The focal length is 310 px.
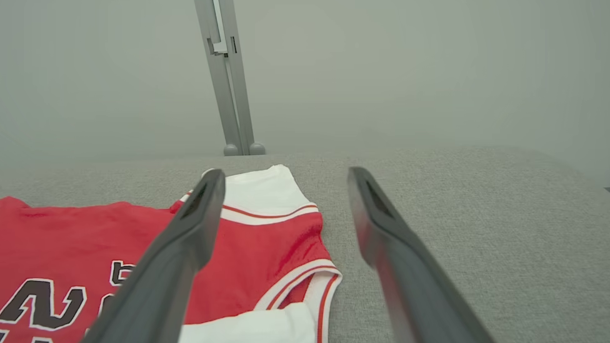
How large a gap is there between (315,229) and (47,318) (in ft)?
0.800

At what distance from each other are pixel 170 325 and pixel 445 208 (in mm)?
334

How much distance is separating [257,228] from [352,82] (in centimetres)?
48.6

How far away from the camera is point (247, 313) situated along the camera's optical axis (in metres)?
0.232

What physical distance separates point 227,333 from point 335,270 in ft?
0.328

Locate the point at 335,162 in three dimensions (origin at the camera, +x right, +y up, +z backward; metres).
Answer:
(0.044, 0.013, -0.447)

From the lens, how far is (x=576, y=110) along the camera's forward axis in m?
0.725

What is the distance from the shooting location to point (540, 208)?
1.145ft

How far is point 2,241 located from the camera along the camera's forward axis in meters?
0.310

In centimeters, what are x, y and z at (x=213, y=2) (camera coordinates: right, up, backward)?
(-19.1, 35.6, -60.9)

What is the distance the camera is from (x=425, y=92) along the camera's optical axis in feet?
2.315

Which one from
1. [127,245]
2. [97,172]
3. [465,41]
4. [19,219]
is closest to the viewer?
[127,245]

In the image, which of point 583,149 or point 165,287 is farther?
point 583,149

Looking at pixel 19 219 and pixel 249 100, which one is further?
pixel 249 100

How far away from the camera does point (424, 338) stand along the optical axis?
6.3cm

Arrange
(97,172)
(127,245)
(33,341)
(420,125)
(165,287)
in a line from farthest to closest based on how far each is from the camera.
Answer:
(420,125)
(97,172)
(127,245)
(33,341)
(165,287)

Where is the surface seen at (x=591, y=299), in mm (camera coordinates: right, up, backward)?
(221, -99, -256)

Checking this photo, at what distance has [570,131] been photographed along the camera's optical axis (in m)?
0.753

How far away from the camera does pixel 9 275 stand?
0.276 meters

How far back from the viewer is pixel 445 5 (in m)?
0.609

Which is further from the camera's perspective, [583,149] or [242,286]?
[583,149]

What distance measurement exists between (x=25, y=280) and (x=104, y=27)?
58.9 centimetres

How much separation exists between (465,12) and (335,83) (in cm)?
28.5
